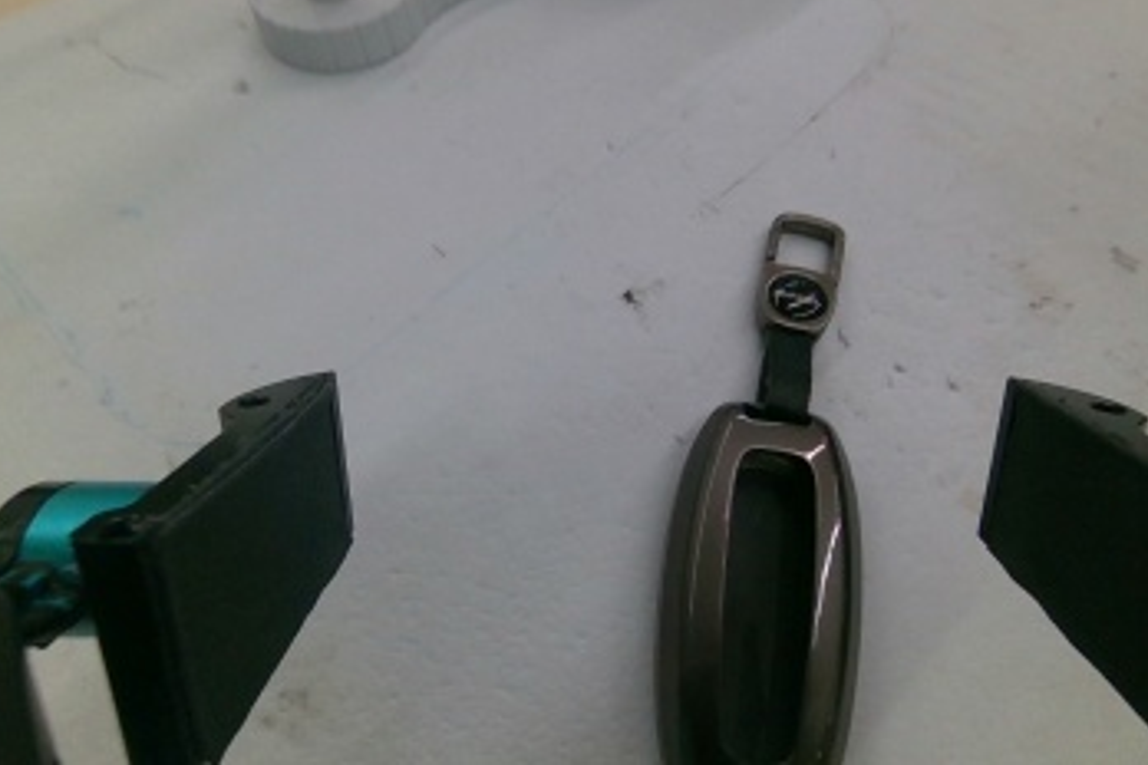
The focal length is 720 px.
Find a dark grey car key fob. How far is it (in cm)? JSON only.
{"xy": [760, 585], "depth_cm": 14.8}
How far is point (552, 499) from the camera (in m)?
0.173
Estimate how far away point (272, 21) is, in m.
0.238
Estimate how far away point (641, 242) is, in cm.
21.1
